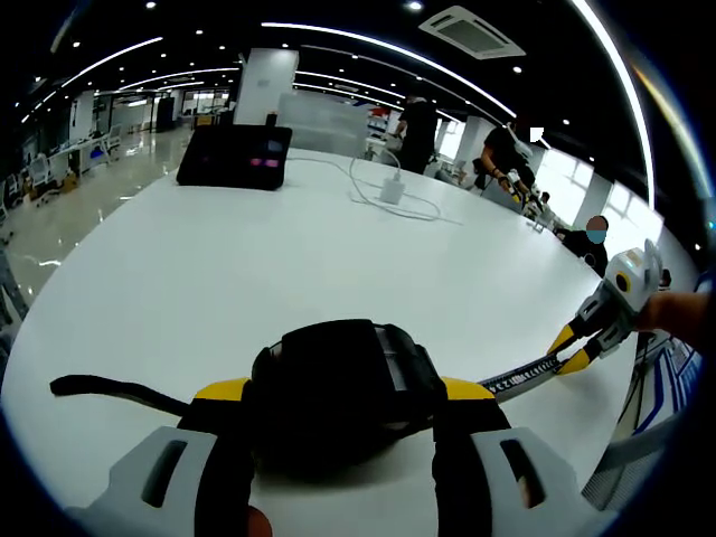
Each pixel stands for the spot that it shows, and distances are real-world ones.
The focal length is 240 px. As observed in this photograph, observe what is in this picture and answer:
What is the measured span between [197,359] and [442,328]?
222mm

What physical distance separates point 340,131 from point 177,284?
1.068m

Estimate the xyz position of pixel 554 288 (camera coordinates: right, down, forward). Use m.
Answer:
(0.489, 0.040, 0.415)

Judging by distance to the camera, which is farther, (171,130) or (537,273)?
(171,130)

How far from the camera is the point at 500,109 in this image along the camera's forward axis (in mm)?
3677

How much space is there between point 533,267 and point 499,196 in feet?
3.412

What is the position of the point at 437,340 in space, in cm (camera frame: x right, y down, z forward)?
(8.2, 6.6, 21.0)

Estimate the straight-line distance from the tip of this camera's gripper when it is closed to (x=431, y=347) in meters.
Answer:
0.111

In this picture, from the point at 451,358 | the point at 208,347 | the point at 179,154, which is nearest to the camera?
the point at 208,347

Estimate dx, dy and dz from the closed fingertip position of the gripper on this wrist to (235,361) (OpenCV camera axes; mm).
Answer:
(-86, 6, 30)

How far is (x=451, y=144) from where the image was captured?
5.509 m

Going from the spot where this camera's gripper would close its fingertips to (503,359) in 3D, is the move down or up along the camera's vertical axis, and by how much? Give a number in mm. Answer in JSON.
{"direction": "down", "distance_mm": 36}

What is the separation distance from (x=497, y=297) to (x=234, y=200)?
0.445 meters

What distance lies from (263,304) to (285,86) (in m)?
4.771

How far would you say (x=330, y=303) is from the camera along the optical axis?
0.715ft

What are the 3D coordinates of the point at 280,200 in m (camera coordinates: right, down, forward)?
(-0.124, -0.123, 0.386)

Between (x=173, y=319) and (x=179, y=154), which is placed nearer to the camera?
(x=173, y=319)

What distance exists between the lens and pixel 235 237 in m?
0.266

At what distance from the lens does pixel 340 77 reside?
4.726 metres

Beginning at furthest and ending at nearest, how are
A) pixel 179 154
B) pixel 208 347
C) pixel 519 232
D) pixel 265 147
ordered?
pixel 179 154 → pixel 519 232 → pixel 265 147 → pixel 208 347

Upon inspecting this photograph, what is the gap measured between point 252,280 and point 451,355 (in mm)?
203

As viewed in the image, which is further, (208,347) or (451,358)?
(451,358)

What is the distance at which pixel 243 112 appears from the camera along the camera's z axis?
3340 millimetres

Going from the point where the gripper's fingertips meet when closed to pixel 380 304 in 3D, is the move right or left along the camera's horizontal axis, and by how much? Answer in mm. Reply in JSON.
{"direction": "right", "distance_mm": 26}

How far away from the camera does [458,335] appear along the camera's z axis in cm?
22.2

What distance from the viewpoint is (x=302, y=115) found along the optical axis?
89.5cm

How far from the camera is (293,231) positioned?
31.1cm
